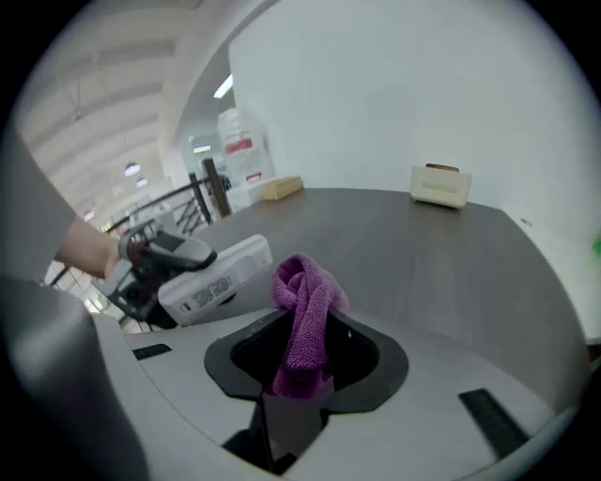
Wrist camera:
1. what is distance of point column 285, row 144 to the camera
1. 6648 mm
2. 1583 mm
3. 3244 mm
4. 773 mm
4. 773 mm
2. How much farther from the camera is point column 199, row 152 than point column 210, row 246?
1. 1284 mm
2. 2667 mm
2. 2667 mm
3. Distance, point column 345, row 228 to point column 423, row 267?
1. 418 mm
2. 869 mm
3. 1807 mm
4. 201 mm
4. 201 mm
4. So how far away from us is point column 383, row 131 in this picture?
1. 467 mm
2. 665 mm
1. 467 mm
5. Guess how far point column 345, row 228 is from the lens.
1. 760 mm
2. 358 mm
2. 358 mm
